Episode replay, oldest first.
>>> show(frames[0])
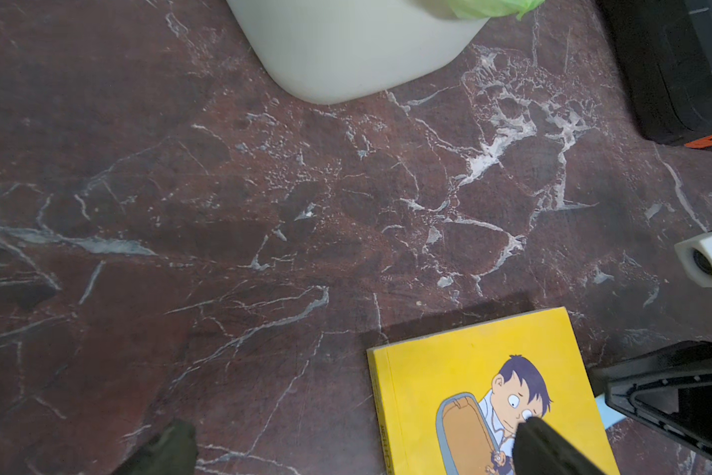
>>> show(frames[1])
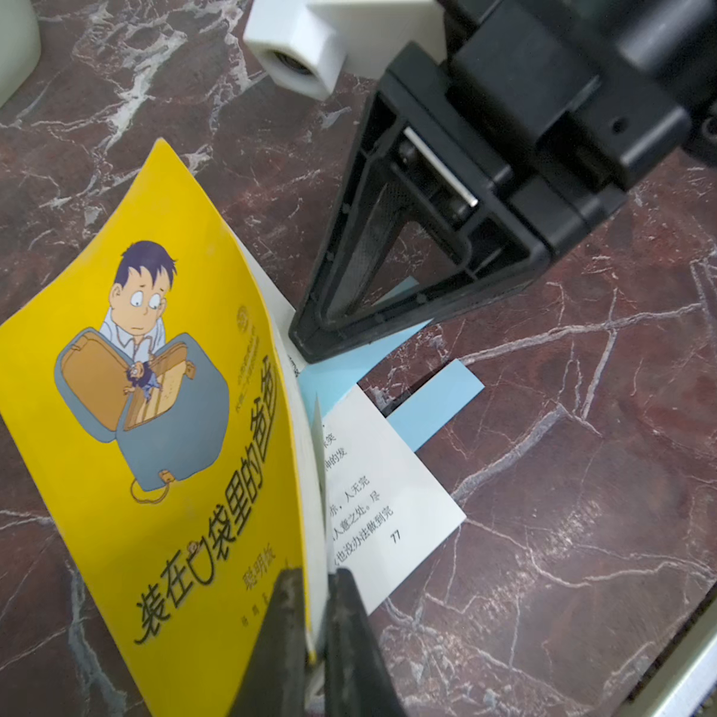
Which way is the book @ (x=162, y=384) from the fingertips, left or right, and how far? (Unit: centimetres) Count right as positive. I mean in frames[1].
-7.1
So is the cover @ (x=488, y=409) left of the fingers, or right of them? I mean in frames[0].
right
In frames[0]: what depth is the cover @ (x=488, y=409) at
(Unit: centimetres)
20.4
